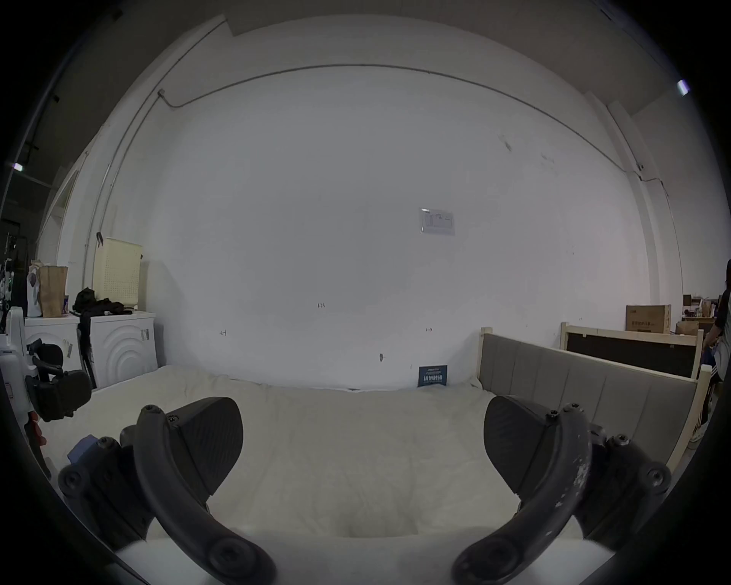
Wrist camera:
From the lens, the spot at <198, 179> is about 118.1cm away.
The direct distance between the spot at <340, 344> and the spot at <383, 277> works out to 44.3cm.
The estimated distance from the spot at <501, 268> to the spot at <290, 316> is 133.5cm.
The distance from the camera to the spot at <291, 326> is 116.2cm.
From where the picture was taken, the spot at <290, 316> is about 116.5cm away.
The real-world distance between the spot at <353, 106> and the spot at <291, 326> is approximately 162.0cm.
